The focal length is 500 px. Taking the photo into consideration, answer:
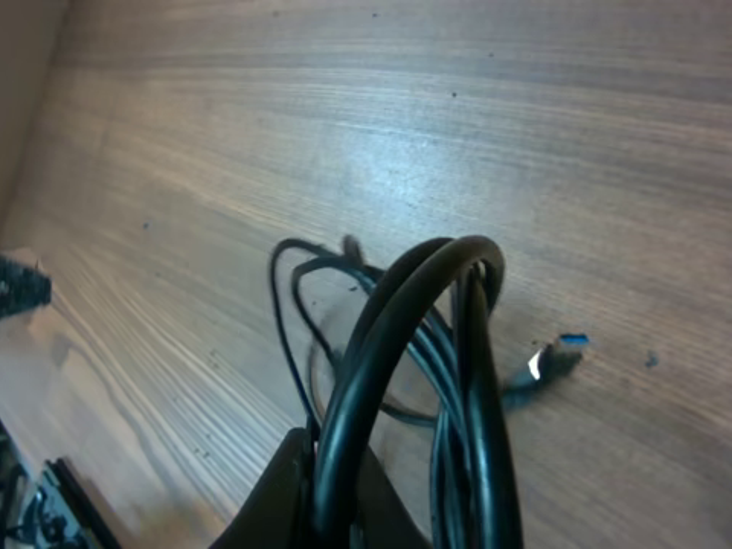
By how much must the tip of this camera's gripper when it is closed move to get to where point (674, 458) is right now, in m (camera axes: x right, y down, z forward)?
(0.155, 0.054, 0.153)

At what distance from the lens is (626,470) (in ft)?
0.845

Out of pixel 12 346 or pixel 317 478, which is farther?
pixel 12 346

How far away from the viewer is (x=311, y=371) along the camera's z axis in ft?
1.231

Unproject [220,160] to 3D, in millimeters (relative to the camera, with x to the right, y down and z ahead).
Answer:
(-143, -111, 473)

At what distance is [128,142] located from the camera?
0.577m

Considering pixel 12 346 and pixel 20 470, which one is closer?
pixel 12 346

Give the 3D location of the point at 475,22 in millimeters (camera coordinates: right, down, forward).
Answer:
(73, -172, 340)

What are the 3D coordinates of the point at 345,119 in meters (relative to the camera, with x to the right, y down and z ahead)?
(-0.017, -0.123, 0.392)

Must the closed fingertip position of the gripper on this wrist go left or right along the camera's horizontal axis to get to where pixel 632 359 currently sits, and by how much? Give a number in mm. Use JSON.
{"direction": "right", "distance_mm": 143}

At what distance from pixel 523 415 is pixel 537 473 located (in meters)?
0.031

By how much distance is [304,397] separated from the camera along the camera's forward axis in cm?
37.3

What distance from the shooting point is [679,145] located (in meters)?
0.265

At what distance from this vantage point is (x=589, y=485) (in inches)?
10.44

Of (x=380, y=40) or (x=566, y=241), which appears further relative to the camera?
(x=380, y=40)

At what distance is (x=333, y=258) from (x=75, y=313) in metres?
0.404

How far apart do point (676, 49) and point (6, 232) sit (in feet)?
2.932

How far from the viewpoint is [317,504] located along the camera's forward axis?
70 millimetres

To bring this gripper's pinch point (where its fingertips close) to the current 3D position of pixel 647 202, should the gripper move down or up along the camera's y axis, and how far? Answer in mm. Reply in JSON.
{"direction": "up", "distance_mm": 73}

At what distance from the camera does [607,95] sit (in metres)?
0.288

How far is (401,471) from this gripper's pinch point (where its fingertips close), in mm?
249

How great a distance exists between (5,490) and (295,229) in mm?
2645

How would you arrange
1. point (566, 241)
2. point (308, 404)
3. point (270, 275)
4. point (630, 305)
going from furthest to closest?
point (270, 275) → point (308, 404) → point (566, 241) → point (630, 305)

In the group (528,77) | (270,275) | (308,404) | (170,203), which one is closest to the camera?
(528,77)

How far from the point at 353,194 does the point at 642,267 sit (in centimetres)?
19.8

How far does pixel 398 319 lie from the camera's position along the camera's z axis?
82 mm

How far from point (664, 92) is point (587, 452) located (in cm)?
19.5
